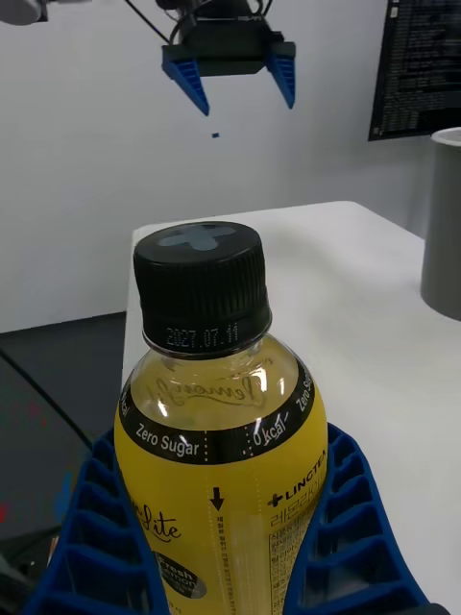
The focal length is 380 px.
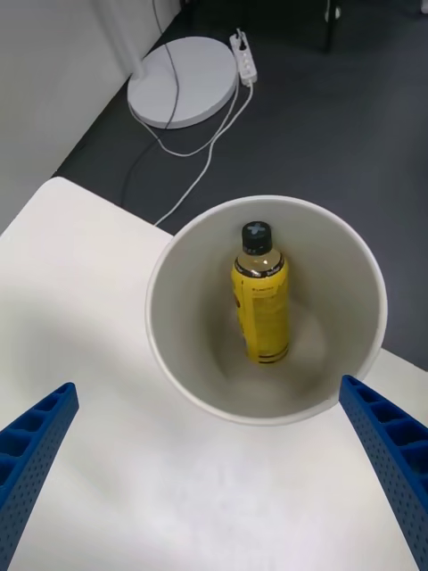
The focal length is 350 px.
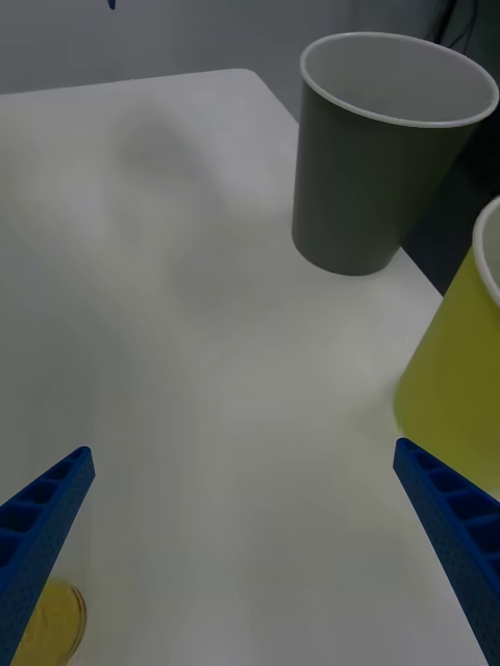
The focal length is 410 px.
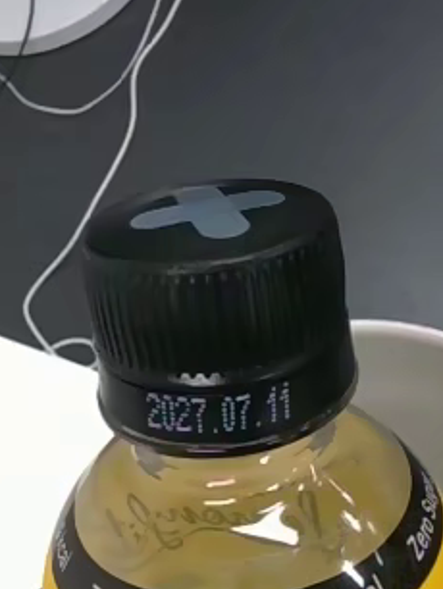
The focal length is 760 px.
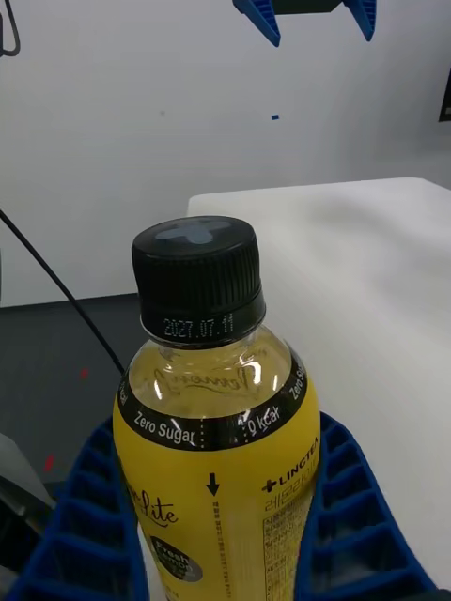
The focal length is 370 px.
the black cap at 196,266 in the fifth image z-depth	0.1m
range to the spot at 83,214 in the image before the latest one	1.5m
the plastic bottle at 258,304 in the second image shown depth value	0.4m
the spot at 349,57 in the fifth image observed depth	1.5m
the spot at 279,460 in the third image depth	0.4m
